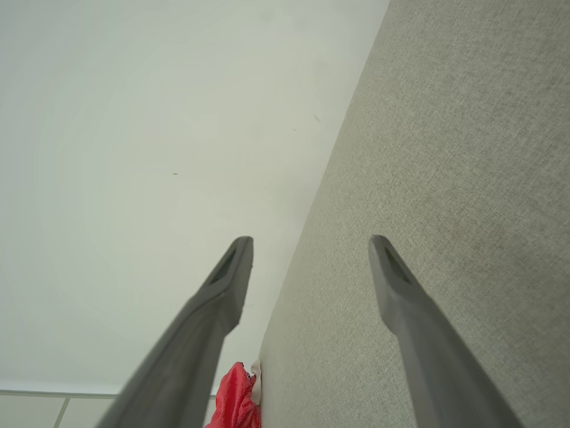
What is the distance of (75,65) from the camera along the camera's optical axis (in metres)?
0.496

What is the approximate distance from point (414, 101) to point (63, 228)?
0.763 meters

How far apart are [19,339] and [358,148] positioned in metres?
1.178

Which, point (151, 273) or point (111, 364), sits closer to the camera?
point (151, 273)

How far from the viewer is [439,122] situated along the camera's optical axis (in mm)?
176

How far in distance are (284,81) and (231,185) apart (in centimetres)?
23.4

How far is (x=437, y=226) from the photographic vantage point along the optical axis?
163 mm

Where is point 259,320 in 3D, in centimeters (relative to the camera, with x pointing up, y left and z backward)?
(-32.1, 7.5, -89.1)

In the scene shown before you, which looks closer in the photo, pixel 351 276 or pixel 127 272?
pixel 351 276

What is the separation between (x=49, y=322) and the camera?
0.881 m

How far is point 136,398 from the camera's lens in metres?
0.058

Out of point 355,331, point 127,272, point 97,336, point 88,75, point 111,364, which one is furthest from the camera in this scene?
point 111,364

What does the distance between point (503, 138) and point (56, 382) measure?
4.723 ft

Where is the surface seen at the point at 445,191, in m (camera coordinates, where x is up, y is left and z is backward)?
(0.013, -0.094, -0.161)

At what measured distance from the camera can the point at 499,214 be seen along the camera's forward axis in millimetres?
127

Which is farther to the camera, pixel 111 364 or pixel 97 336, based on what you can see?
pixel 111 364

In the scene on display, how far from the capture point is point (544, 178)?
0.109 metres

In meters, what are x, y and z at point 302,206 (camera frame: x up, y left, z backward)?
(0.017, -0.040, -0.655)

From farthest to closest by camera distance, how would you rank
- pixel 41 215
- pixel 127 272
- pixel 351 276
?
pixel 127 272 > pixel 41 215 > pixel 351 276

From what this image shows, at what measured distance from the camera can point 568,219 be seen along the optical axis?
9.9 centimetres

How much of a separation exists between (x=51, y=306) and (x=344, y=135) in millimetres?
916

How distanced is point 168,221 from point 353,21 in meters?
0.536

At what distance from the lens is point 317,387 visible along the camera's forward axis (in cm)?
28.3
